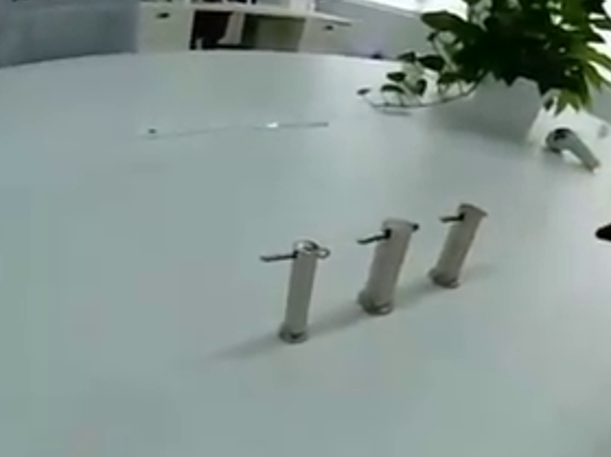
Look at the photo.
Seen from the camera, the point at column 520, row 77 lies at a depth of 75.7 cm.
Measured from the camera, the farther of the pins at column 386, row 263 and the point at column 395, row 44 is the point at column 395, row 44.
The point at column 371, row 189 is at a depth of 49.0 cm.
